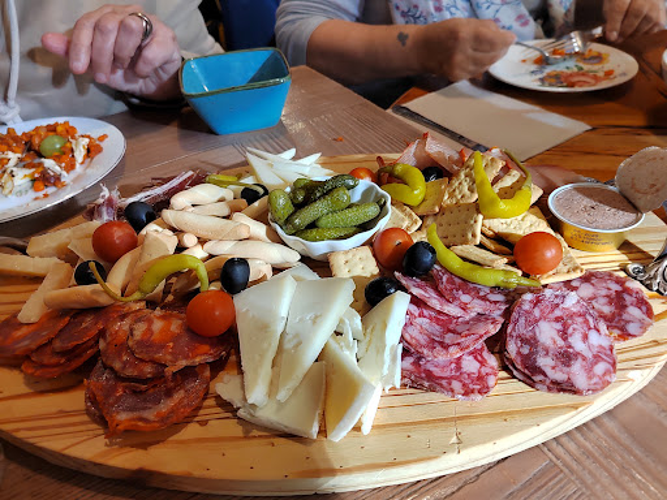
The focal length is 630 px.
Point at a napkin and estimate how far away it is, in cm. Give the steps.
Pixel: (495, 119)
Opposite edges: (404, 104), (588, 129)
Size in pixels = sqrt((588 - 404)^2 + (129 - 104)^2) = 186 px
True size: about 19.2 cm
Depth = focal length * true size / size in pixels = 630 * 19.2 / 186 = 65.0 cm
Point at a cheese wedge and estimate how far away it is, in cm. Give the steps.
Pixel: (382, 349)
Opposite edges: (368, 432), (392, 293)
Size in pixels = sqrt((392 - 368)^2 + (432 - 293)^2) = 141 px
True size: about 8.1 cm
Depth = focal length * true size / size in pixels = 630 * 8.1 / 141 = 36.2 cm
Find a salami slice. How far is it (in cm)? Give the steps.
Pixel: (147, 399)
Opposite edges: (91, 404), (207, 392)
Size in pixels = sqrt((207 - 91)^2 + (404 - 392)^2) = 117 px
True size: about 6.4 cm
Depth = focal length * true size / size in pixels = 630 * 6.4 / 117 = 34.5 cm
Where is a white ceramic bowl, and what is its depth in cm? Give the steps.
Pixel: (349, 242)
Opposite edges: (296, 250), (390, 198)
Size in pixels = sqrt((390 - 296)^2 + (250 - 198)^2) = 107 px
True size: about 7.5 cm
Depth = focal length * true size / size in pixels = 630 * 7.5 / 107 = 44.2 cm
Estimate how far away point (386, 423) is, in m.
0.345
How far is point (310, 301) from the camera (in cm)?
36.9
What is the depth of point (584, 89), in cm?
66.0
